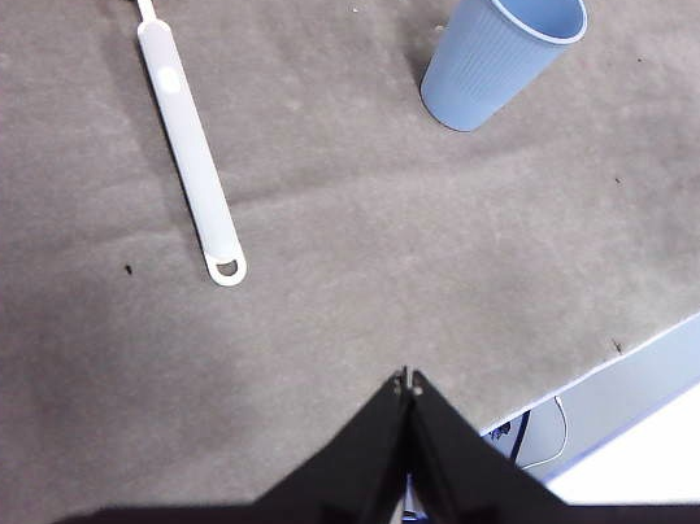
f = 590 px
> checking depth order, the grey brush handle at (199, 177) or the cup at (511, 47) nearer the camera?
grey brush handle
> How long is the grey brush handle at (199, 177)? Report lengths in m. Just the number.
0.164
